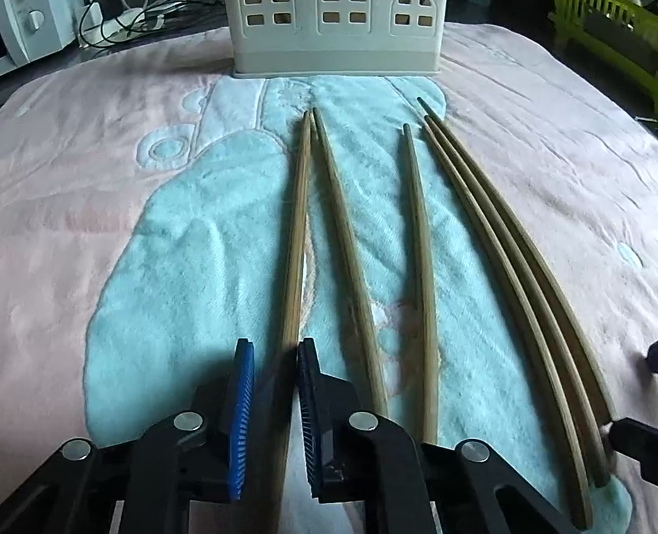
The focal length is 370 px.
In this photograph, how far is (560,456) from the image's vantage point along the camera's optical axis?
106mm

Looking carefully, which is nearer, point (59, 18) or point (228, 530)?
point (228, 530)

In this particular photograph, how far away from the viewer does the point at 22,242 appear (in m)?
0.15

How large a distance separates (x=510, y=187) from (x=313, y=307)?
0.466 feet

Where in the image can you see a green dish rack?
(644, 46)

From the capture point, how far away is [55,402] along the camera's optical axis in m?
0.10

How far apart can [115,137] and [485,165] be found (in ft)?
0.83

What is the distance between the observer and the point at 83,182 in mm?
187

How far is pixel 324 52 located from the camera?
0.27m

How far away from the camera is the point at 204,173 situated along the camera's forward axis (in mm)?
191

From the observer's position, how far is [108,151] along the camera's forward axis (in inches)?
8.16

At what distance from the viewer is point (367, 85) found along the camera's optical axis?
0.27 metres

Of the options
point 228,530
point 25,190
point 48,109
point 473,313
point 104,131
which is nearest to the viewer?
point 228,530

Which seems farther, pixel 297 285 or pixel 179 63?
pixel 179 63

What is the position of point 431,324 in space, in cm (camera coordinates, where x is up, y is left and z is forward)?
(-2.2, -3.9, 13.5)

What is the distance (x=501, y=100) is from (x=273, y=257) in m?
0.26

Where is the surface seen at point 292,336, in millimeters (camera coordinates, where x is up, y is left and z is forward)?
(-26, 13, 133)

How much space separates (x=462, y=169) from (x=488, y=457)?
0.548 feet
